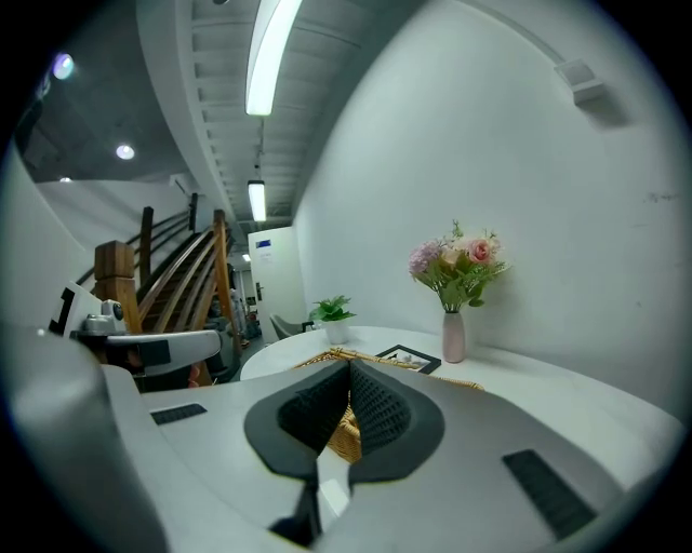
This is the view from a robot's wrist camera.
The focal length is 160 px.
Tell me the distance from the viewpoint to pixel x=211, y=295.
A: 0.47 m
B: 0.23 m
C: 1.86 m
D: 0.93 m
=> C
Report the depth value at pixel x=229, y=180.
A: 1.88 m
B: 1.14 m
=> A
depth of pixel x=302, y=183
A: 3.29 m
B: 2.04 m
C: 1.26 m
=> B
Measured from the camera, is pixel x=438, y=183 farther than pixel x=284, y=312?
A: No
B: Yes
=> A
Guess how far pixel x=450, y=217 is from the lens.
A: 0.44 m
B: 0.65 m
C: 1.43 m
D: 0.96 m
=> A
